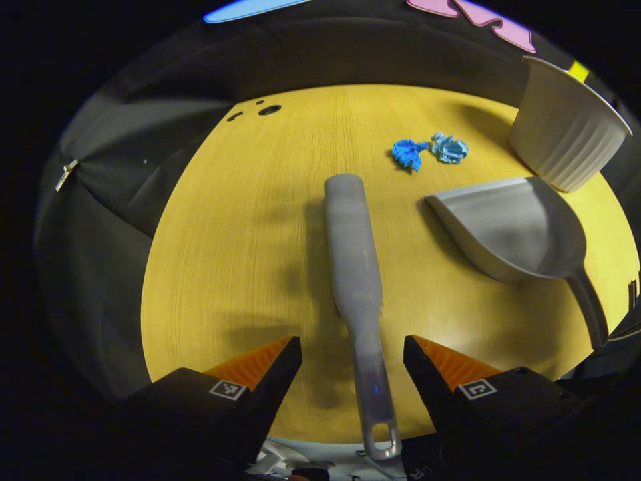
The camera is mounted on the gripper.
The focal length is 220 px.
The Euclidean distance from the yellow desktop seen at (246, 227) to the broom seen at (352, 247) measures 15.8cm.
From the viewpoint of this photo, the yellow desktop seen at (246, 227) is 25.4cm away.
Comparing the broom seen at (352, 247) and the surface at (400, 248), the smaller distance from the camera belongs to the broom seen at (352, 247).
